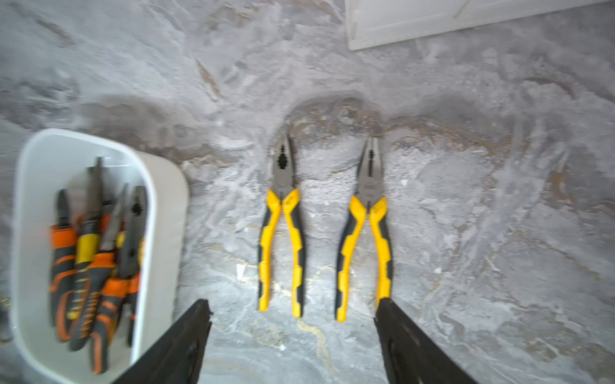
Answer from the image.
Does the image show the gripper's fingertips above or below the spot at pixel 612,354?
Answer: In the image, the gripper's fingertips are above the spot at pixel 612,354.
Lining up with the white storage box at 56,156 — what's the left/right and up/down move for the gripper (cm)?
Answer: Shift it 27.4 centimeters to the left and 1.1 centimeters up.
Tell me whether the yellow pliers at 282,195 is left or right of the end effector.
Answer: I'd say left.
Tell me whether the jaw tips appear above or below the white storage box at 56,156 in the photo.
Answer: The jaw tips appear below the white storage box at 56,156 in the photo.
